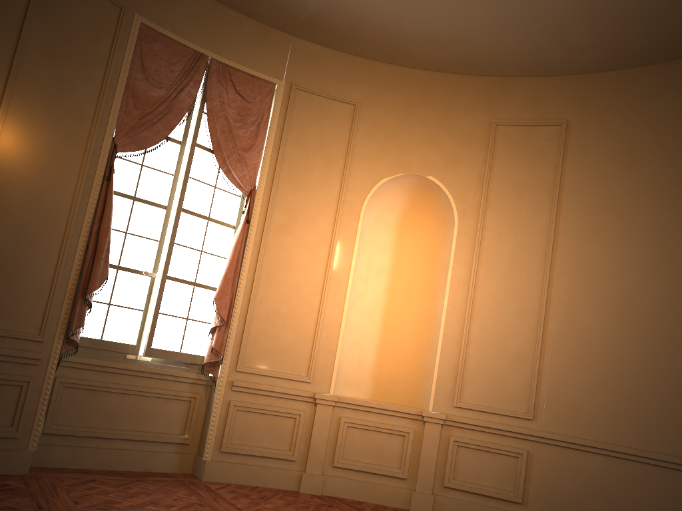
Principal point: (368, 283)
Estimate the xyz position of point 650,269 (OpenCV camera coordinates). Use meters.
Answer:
(2.36, -0.11, 4.93)

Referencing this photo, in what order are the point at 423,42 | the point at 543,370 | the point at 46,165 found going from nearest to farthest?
the point at 46,165, the point at 543,370, the point at 423,42

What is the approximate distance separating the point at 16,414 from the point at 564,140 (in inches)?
202

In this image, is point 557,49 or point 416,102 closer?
point 557,49

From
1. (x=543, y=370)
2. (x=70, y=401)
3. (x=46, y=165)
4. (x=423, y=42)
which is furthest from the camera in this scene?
(x=423, y=42)

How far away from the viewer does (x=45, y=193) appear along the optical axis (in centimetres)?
444

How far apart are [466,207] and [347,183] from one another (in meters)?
1.18

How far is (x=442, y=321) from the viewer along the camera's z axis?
558 centimetres

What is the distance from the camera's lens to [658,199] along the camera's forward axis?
5020 millimetres

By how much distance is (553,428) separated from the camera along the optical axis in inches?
200

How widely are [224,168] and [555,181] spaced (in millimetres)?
3080

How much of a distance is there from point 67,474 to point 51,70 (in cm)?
308

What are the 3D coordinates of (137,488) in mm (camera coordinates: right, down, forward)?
(-1754, 1562, 4489)

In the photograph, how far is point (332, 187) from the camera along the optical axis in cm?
576

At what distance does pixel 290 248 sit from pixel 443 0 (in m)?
2.53

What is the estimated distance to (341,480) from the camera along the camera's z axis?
211 inches

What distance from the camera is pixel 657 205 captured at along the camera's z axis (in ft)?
16.4

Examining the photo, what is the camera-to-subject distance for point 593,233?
17.3 feet

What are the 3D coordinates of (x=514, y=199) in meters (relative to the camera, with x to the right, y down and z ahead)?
(1.40, -0.80, 5.64)

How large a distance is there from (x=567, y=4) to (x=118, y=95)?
371 centimetres

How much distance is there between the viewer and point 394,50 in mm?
5774

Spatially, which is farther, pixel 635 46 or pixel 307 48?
pixel 307 48

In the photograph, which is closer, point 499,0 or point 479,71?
point 499,0
